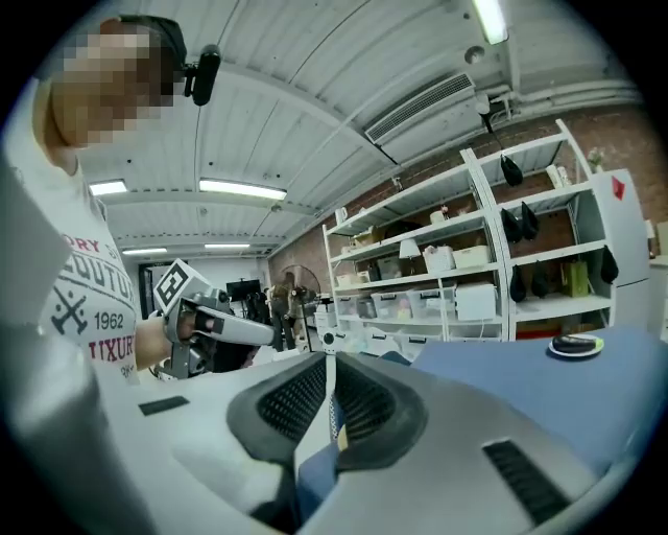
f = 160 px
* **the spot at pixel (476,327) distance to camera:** 3.2 ft.
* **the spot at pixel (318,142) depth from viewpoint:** 5.4 ft.
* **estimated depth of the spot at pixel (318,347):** 8.7 ft.
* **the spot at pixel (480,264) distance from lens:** 3.0 ft.
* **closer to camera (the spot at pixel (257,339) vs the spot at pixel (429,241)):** The spot at pixel (257,339).
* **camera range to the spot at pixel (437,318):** 4.0 ft.
